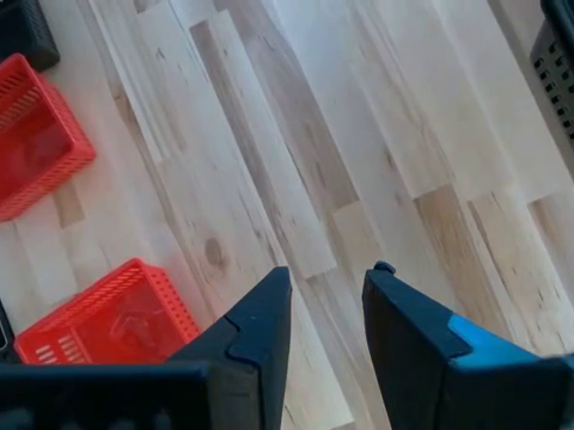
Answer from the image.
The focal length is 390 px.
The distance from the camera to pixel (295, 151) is 15 inches.
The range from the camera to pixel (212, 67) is 15 inches.
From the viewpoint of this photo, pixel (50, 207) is 16 inches away.
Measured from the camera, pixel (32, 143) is 16 inches away.
